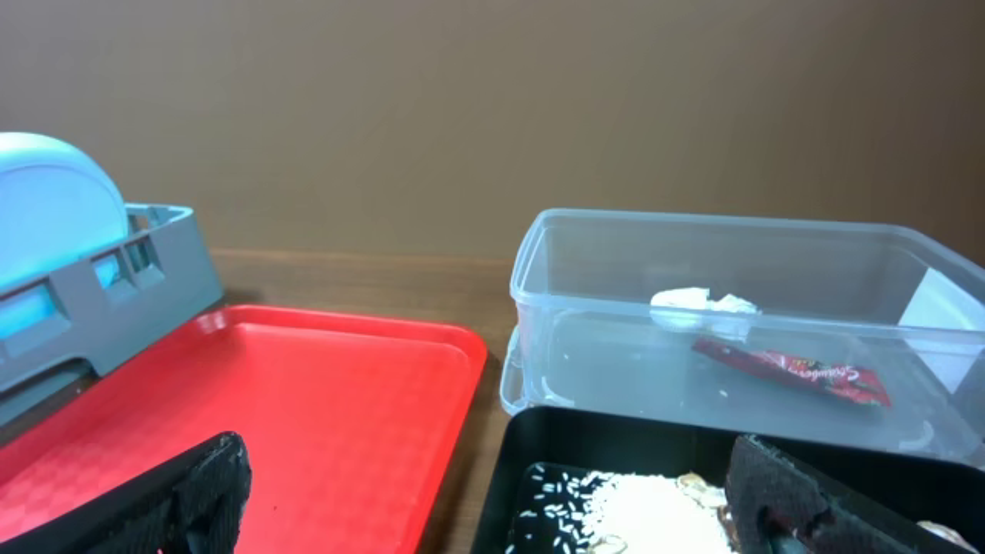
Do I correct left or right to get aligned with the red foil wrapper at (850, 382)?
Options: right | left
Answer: right
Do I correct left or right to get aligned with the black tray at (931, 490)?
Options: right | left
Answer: right
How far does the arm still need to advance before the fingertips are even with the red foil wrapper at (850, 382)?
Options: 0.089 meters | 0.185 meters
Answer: 0.185 meters
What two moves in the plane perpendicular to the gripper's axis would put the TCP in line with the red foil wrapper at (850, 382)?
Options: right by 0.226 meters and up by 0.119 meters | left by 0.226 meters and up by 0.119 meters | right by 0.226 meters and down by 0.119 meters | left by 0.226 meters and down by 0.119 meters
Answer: right by 0.226 meters and down by 0.119 meters
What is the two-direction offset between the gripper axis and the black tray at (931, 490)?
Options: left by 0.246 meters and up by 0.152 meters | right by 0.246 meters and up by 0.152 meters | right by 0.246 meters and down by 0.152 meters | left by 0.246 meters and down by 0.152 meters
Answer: right by 0.246 meters and down by 0.152 meters
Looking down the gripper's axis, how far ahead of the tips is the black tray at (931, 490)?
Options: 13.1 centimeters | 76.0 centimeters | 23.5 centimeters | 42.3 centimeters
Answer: 13.1 centimeters
